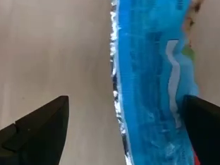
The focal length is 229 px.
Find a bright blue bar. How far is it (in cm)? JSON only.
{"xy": [156, 70], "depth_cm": 9.0}
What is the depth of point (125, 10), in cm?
8.8
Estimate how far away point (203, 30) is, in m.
0.111
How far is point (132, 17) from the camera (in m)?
0.087
